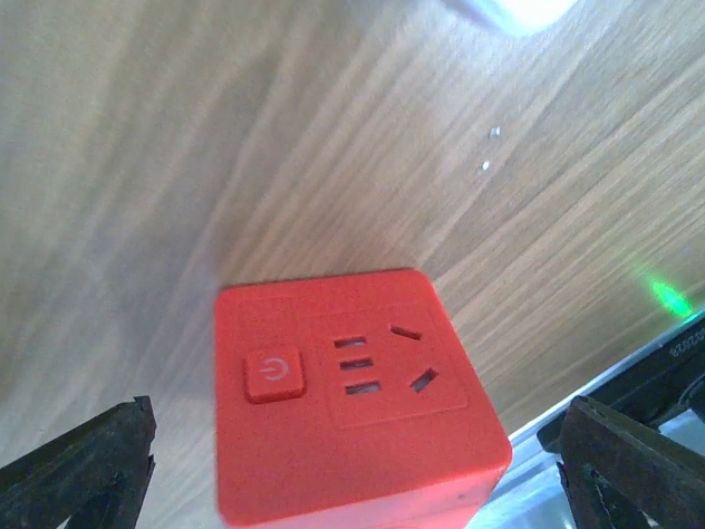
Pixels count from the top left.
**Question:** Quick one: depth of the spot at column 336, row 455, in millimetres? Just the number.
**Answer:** 84

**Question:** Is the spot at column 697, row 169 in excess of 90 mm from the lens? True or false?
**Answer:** true

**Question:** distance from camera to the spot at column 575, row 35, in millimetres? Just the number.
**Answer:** 91

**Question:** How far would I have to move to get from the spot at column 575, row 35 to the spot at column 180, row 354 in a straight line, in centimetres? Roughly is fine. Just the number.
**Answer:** 13

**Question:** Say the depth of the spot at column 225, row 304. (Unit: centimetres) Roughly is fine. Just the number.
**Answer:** 11

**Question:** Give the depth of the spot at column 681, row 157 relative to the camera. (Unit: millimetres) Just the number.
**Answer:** 122

